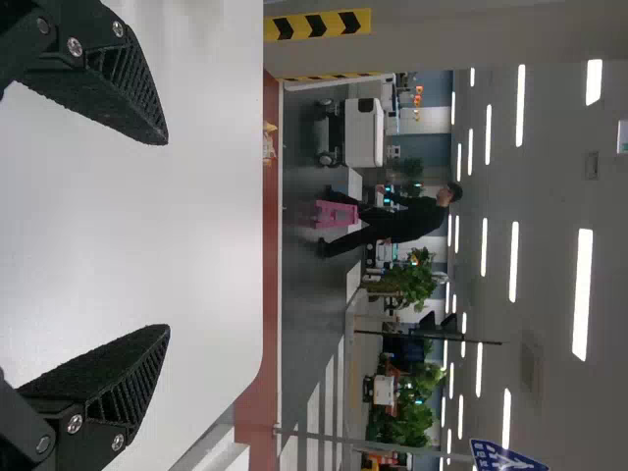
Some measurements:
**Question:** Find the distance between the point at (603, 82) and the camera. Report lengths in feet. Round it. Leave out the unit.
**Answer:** 11

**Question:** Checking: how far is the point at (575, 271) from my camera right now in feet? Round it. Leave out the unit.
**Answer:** 13

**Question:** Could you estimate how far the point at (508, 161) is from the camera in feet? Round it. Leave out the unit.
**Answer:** 21

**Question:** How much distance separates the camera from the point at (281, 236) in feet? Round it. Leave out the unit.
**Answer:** 11

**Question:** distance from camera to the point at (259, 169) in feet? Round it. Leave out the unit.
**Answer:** 2

